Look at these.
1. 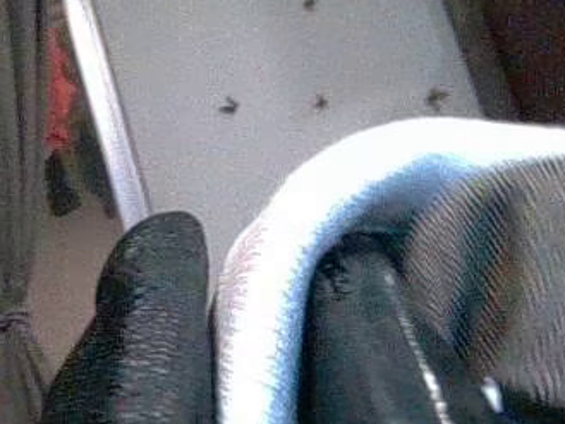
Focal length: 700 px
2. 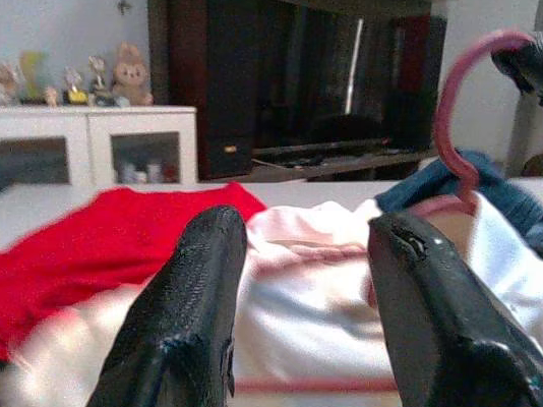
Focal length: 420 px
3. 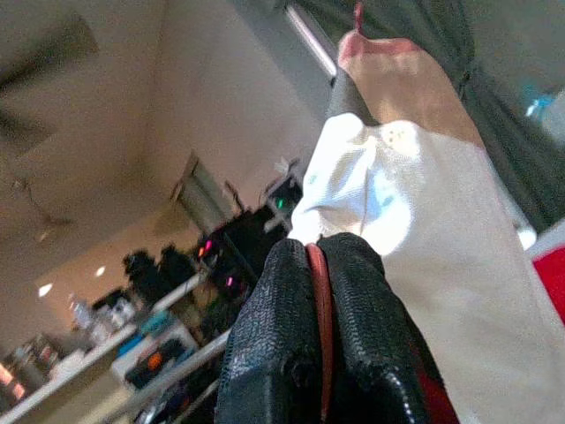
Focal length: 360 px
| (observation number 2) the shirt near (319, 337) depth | 22 cm |
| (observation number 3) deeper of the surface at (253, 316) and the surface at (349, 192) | the surface at (349, 192) |
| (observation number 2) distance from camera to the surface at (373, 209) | 59 cm |
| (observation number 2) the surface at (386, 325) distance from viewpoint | 9 cm |
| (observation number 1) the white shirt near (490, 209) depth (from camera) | 9 cm |
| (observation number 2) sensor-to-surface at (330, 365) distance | 22 cm |
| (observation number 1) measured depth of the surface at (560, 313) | 8 cm |
